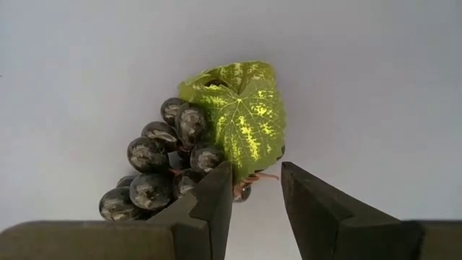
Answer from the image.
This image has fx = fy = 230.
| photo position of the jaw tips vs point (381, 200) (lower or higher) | higher |
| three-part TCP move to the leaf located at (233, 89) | 1 centimeter left / 4 centimeters up / 1 centimeter forward |
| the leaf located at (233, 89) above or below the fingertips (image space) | above |
